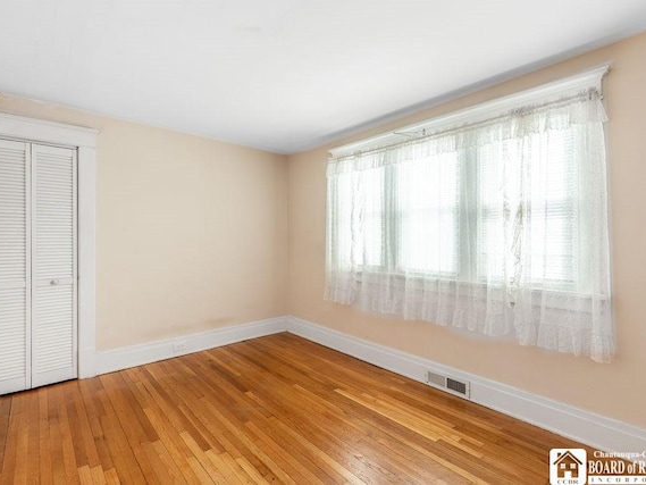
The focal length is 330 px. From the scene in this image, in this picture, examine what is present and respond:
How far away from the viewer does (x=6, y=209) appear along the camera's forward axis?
2855 mm

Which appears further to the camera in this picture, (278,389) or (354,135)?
(354,135)

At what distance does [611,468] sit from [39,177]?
4.76m

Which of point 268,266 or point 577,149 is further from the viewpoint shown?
point 268,266

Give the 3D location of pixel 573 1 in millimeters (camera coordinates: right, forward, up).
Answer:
(1292, 1650, 1237)

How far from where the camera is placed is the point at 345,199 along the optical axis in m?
3.78

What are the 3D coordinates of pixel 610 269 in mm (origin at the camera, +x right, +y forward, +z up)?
(1789, 1990, -170)

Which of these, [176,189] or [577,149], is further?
[176,189]

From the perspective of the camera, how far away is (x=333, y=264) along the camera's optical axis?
388 centimetres

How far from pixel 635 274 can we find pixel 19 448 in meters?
3.98

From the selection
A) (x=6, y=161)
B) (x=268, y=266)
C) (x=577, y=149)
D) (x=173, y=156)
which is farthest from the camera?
(x=268, y=266)

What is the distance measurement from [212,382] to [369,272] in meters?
1.87

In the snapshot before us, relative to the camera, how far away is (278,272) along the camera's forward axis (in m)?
4.75

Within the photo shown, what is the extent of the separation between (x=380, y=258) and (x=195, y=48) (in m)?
2.36

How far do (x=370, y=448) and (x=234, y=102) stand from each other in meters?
2.95

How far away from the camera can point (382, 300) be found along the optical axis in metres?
3.31

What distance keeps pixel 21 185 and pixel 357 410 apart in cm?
344

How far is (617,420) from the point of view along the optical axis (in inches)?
77.8

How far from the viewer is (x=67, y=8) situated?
178cm

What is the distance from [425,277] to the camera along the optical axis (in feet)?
9.56

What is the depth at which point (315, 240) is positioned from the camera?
172 inches

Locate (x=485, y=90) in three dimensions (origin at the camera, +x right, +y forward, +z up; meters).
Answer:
(1.31, 2.60, 1.22)

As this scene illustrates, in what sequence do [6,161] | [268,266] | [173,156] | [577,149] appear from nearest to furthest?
[577,149] → [6,161] → [173,156] → [268,266]
